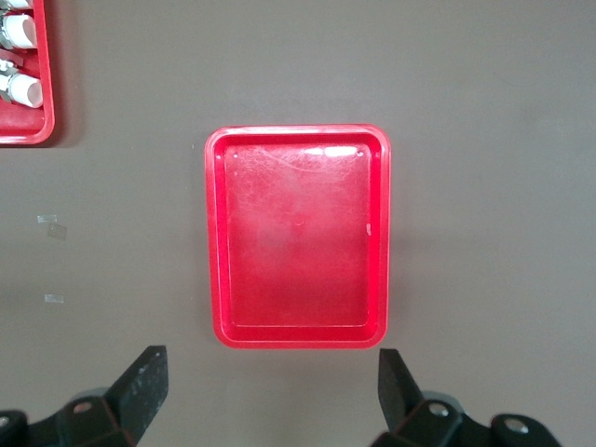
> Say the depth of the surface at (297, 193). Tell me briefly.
Estimated at 54.3 cm.
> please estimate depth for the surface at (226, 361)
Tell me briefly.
Somewhere near 58.7 cm.
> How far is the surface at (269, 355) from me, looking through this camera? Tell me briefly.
Its depth is about 58.2 cm.
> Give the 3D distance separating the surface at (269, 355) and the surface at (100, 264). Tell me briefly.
It comes to 30.8 cm.
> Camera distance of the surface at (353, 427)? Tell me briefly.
That's 59.6 cm.
